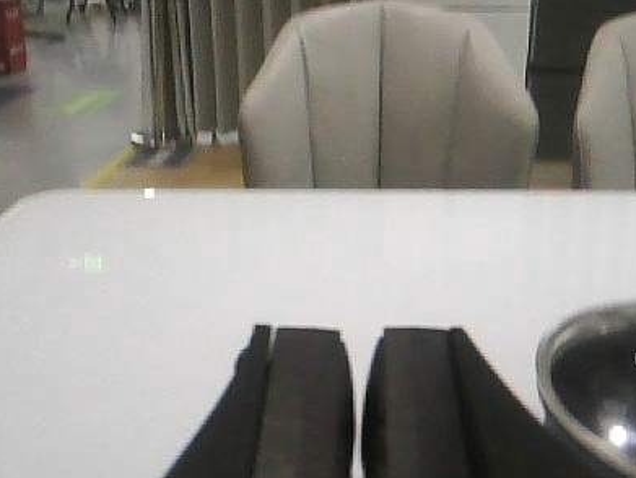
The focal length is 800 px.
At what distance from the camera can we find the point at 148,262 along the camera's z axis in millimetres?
707

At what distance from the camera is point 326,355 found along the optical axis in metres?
0.110

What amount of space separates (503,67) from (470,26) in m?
0.101

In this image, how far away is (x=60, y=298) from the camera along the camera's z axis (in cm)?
64.3

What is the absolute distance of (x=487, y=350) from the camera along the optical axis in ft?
1.829

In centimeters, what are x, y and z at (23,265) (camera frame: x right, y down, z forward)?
(-25.0, 2.2, 69.9)

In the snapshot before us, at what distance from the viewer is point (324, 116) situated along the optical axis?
1326 millimetres

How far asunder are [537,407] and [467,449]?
422mm

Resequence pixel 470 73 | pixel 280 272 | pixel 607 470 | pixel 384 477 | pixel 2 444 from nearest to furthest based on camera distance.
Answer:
pixel 384 477 < pixel 607 470 < pixel 2 444 < pixel 280 272 < pixel 470 73

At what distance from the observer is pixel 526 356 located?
549 mm

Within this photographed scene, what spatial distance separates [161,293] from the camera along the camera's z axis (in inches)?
25.54

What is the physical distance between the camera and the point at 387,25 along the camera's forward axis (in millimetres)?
1344

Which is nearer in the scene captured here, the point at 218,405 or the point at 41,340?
the point at 218,405

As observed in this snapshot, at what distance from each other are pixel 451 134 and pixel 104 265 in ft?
2.507

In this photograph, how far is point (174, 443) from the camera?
464mm

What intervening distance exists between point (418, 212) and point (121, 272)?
306 millimetres

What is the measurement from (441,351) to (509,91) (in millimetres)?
1203

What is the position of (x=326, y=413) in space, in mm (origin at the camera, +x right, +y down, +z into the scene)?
(1, 21, 98)

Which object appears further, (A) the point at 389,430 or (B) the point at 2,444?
(B) the point at 2,444

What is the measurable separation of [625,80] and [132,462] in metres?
1.080

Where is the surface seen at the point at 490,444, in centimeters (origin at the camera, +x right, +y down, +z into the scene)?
(1.9, 2.2, 8.8)

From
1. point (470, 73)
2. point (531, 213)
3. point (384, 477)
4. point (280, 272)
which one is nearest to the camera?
point (384, 477)
